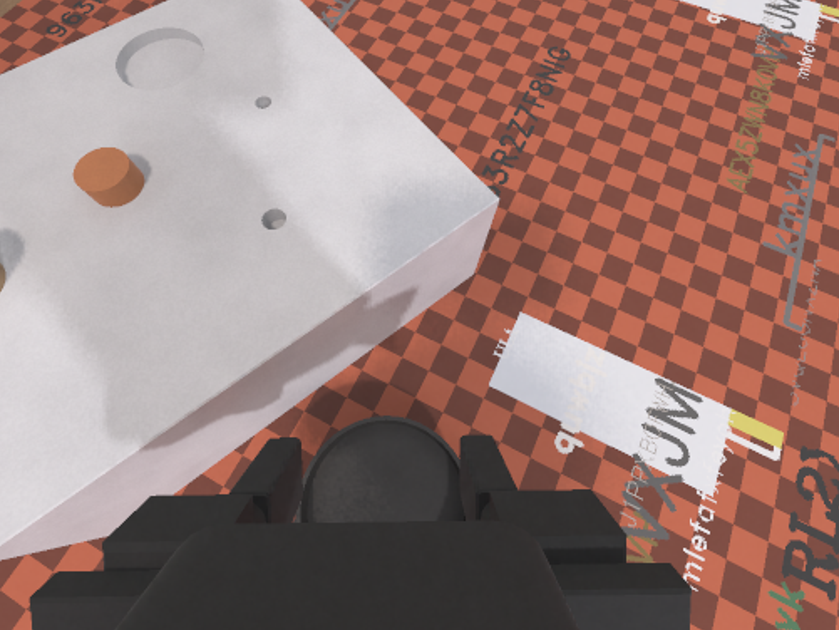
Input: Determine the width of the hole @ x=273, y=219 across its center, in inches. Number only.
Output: 0.3
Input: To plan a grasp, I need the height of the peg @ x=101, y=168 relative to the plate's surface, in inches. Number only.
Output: 0.3
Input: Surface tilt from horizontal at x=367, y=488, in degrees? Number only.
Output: 0
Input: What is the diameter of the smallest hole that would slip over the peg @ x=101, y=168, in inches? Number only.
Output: 0.6
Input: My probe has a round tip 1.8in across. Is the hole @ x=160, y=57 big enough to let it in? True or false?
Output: false
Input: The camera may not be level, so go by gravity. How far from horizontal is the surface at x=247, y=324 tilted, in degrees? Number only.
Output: 0
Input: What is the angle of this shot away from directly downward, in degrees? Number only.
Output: 19
